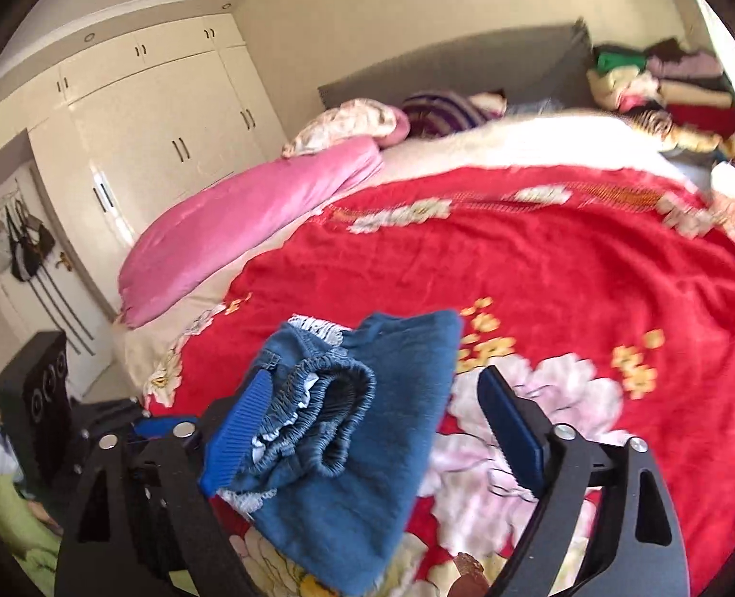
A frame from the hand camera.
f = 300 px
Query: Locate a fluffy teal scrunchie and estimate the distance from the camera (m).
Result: Not in view
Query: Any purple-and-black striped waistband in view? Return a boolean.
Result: False
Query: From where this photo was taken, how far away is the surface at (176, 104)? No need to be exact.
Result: About 1.74 metres
